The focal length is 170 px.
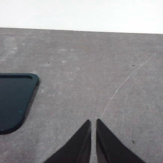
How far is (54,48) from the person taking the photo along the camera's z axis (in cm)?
53.6

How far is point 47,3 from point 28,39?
162 mm

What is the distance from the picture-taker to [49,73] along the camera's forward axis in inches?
16.21

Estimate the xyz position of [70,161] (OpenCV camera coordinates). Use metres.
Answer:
(-0.005, 0.034, 0.072)

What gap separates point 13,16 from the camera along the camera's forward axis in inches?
26.70

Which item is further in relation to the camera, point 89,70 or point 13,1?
point 13,1

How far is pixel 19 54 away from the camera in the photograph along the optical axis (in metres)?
0.494

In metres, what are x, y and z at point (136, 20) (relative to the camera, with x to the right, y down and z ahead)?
(0.215, -0.238, 0.657)

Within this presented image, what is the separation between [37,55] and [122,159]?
1.498ft

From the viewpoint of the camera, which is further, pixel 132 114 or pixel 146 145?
pixel 132 114

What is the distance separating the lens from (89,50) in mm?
534

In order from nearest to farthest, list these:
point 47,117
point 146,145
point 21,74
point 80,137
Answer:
1. point 80,137
2. point 146,145
3. point 47,117
4. point 21,74

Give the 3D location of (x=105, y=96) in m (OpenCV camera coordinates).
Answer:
(0.048, 0.030, 0.338)

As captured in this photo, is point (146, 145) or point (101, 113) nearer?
point (146, 145)

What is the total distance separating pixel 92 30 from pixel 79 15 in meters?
0.077

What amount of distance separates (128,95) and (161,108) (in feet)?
0.219

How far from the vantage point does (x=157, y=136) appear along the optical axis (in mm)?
256

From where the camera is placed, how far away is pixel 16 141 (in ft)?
0.819

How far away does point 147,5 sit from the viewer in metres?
0.624

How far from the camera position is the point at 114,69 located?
0.433m

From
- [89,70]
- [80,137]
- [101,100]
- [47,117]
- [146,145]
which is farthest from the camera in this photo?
[89,70]

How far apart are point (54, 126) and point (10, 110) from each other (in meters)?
0.082

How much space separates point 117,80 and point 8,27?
0.530 m
